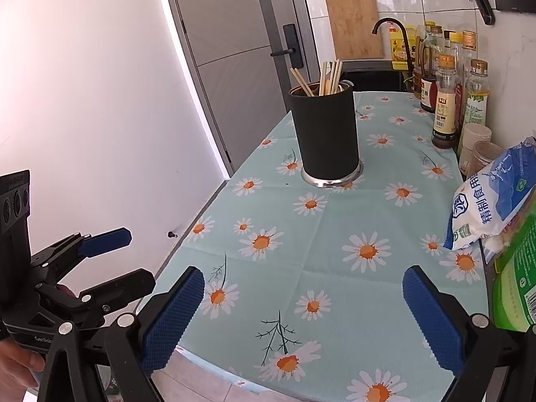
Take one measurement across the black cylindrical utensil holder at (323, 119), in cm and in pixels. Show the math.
Physical size ≈ 10.0 cm
Edge pixels: (297, 138), (356, 131)
Size in pixels = √((356 − 297)² + (138 − 131)²) = 59 px
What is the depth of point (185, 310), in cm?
8.9
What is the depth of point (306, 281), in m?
0.301
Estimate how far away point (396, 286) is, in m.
0.269
